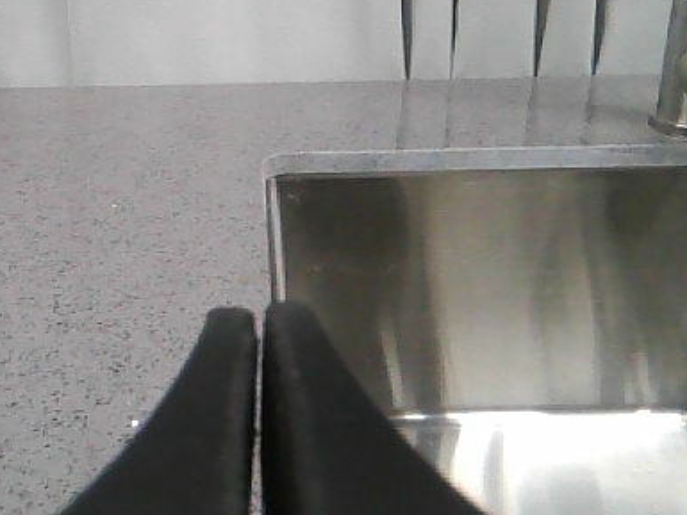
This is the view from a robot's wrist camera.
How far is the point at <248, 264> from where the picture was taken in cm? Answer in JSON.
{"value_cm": 42.5}
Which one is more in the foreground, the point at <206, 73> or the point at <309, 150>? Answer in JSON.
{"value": "point at <309, 150>"}
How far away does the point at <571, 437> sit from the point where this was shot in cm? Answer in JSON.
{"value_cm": 64.1}
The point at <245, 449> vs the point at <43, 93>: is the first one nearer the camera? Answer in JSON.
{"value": true}
